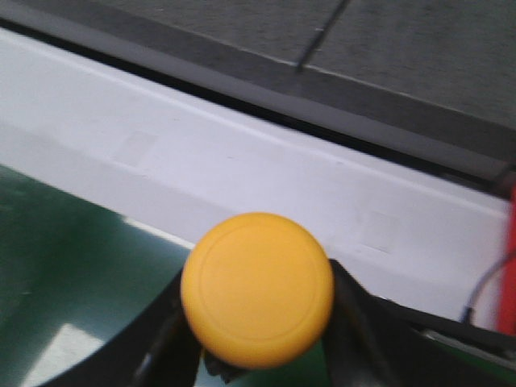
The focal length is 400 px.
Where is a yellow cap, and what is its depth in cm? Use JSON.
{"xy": [256, 282], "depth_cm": 9.8}
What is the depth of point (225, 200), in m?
0.401
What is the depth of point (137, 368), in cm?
6.6
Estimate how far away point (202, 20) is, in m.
0.410
